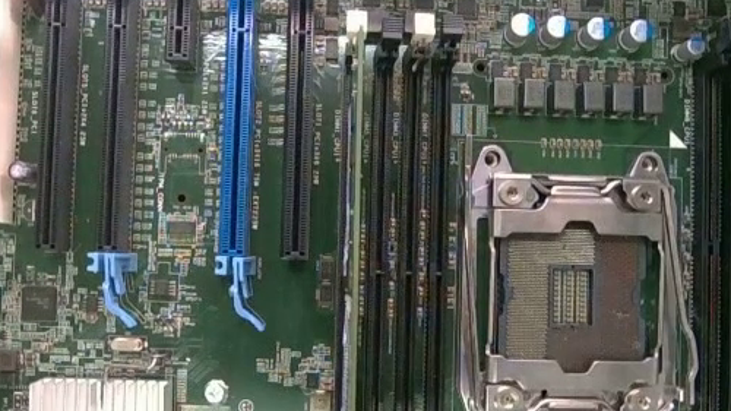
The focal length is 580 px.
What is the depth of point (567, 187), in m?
0.200
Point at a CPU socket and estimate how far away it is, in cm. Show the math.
Location: (575, 334)
Edges: (461, 295), (683, 298)
Span in pixels = √((683 − 461)² + (298 − 295)²) = 222 px
Actual span ≈ 7.9 cm
Depth = focal length × actual span ÷ span in pixels = 580 × 7.9 ÷ 222 = 20.6 cm
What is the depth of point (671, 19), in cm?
20.8
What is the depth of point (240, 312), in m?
0.186
